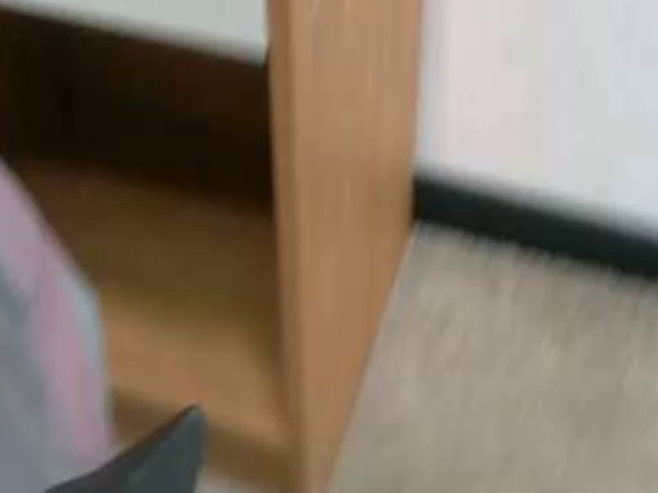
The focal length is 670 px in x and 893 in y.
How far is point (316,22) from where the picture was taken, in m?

0.368 m.

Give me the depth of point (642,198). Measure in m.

0.644 m.

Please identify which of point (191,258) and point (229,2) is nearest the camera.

Point (229,2).

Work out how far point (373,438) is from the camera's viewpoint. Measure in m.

0.561 m.

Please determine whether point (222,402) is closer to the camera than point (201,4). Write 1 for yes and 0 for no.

0

